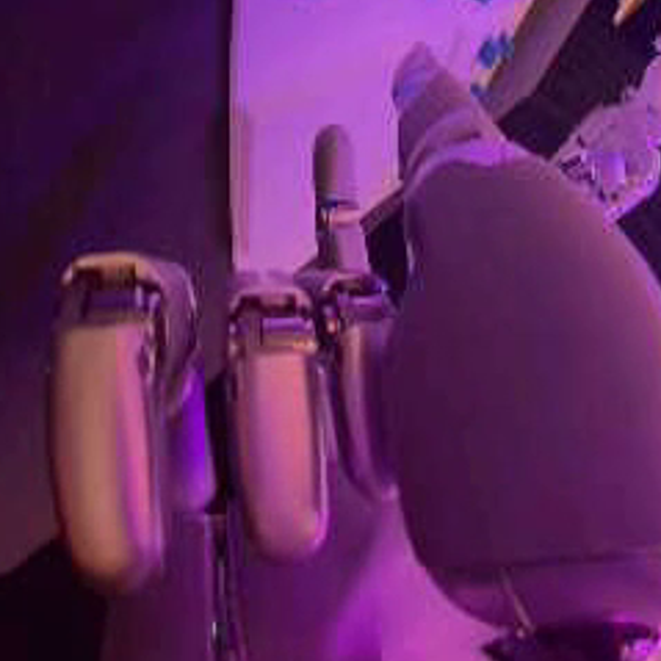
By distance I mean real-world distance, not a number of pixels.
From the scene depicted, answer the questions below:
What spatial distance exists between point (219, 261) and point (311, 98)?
0.117 meters

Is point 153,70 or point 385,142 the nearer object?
point 153,70

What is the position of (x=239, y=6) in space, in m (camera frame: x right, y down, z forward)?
(-0.041, -0.099, 0.123)

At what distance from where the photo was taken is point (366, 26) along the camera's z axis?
181mm

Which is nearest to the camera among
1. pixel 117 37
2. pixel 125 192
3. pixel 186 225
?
pixel 117 37

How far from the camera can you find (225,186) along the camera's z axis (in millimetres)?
211

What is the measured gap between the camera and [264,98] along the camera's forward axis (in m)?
0.173

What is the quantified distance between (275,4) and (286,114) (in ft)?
0.207

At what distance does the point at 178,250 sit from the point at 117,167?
0.075 m

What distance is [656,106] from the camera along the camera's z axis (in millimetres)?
249

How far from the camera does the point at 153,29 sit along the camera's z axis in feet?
0.367

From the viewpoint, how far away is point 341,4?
156mm

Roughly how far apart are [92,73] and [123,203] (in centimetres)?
6.0

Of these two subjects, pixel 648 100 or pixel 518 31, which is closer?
pixel 648 100

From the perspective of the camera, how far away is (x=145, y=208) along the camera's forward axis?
17.7 centimetres

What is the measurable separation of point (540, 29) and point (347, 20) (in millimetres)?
449

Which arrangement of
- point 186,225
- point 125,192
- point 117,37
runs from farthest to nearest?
point 186,225 > point 125,192 > point 117,37

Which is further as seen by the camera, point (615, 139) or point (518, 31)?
point (518, 31)

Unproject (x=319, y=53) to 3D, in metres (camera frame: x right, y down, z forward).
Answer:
(-0.010, -0.116, 0.175)

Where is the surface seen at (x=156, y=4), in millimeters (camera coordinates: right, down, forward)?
(-67, -86, 105)

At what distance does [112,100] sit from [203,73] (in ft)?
0.134

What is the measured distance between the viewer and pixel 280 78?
171 mm

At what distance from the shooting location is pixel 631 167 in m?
0.263
